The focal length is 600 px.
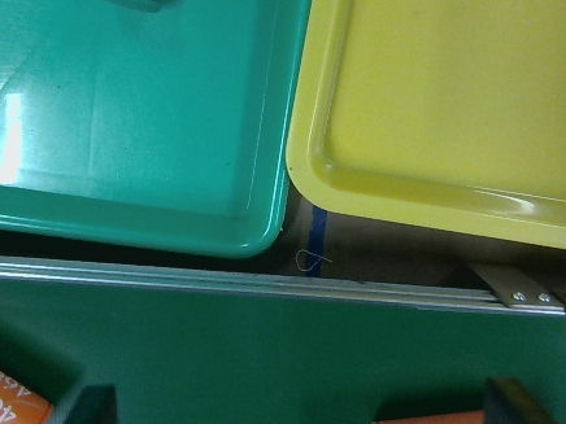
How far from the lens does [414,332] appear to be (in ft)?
1.134

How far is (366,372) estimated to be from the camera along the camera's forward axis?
0.351m

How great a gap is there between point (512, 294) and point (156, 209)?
0.725 ft

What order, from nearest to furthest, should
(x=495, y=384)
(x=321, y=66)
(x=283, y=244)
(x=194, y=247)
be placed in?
(x=495, y=384) < (x=321, y=66) < (x=194, y=247) < (x=283, y=244)

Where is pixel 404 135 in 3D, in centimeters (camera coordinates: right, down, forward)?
(7.7, -4.9, 38.5)

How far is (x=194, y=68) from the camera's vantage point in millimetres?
366

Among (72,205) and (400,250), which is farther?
(400,250)

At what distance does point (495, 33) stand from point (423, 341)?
0.190m

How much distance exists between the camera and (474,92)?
37.9cm

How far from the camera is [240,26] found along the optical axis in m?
0.361

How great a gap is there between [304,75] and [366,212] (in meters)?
0.090

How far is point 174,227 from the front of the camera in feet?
1.241

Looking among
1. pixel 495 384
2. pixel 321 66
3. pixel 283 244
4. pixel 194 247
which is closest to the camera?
pixel 495 384

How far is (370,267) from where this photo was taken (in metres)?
0.411

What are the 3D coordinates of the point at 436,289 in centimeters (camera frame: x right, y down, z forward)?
(9.0, 4.6, 36.4)

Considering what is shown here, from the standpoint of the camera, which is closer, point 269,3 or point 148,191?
point 269,3

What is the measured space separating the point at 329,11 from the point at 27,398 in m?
0.273

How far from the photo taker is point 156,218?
0.381 m

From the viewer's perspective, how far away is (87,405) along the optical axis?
0.133 m

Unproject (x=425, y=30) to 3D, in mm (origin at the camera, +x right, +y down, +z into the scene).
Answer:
(86, -111, 367)

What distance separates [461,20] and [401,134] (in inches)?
3.04

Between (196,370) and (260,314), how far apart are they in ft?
0.161

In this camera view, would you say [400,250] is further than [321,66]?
Yes
